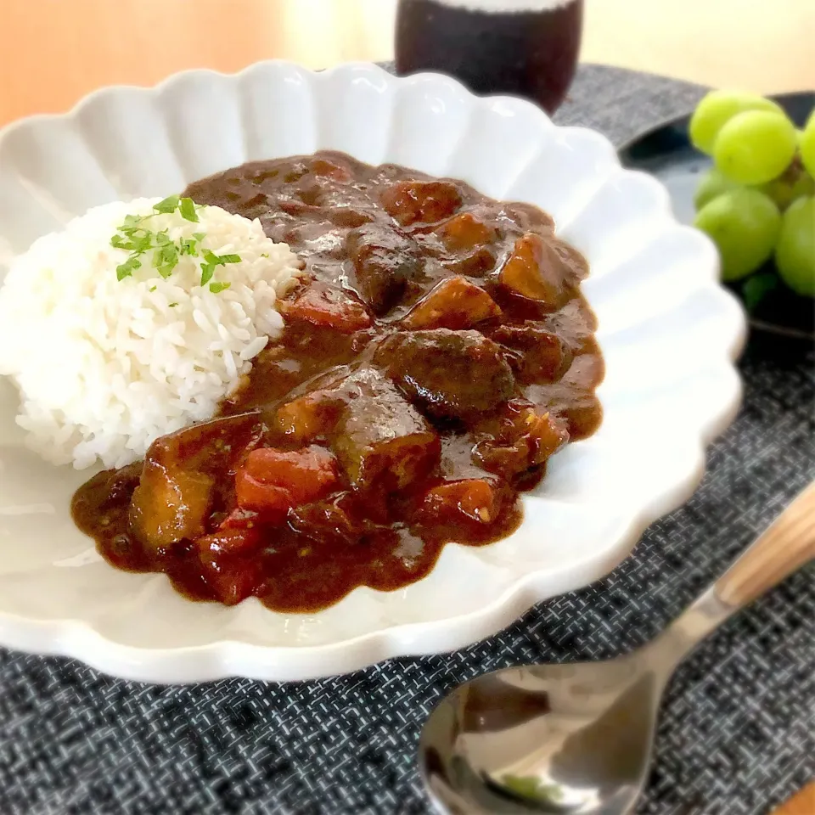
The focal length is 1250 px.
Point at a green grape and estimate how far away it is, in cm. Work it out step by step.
Pixel: (722, 114)
Opposite edges: (689, 132), (761, 96)
Size in the image = √((761 − 689)² + (132 − 96)²) = 80 px
True size ≈ 2.8 cm
Distance = focal length × true size / size in the image = 1250 × 2.8 / 80 = 43.8 cm
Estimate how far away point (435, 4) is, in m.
0.466
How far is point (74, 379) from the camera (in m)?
0.368
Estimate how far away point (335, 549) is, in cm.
33.5
